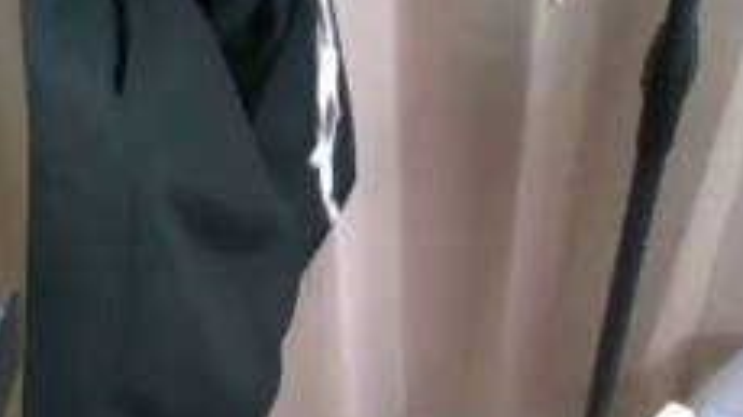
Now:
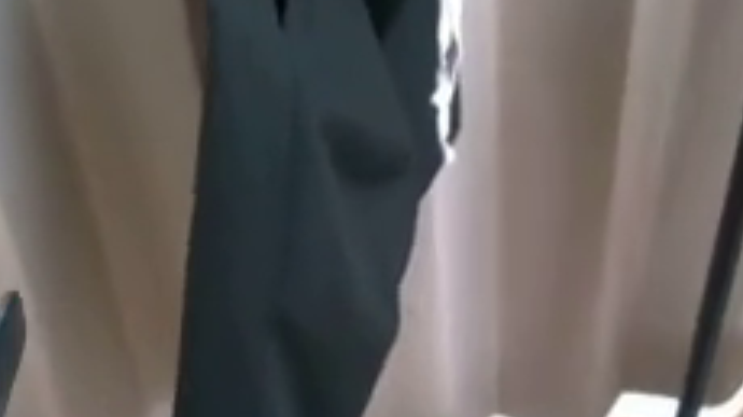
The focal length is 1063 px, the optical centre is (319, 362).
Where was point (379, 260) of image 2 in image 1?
[251, 323]
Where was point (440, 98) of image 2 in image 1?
[321, 157]
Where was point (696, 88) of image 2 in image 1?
[594, 132]
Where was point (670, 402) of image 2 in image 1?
out of view
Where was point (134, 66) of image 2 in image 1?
[14, 107]
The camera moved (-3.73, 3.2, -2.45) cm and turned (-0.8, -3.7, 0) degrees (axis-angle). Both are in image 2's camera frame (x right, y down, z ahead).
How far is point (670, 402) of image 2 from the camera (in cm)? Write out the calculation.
Match in image 1: out of view, so can't triangulate
Depth by eye: about 148.8 cm
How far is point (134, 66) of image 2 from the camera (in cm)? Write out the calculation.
Match in image 1: (14, 107)
Lens distortion: small
Without the rotation = (14, 107) rotated by (0.8, 3.7, 0) degrees = (86, 96)
Shift in x = 86 - 134 = -48 px
Pixels from centre = 86 - 319 = -233 px
Depth = (focal length * move right - pixels from centre * move ahead) / shift = (1063 * (-3.73) - (-233) * (-2.45)) / (-48) = (-3964.99 - 570.85) / (-48) = -4535.84 / (-48) = 94.5 cm
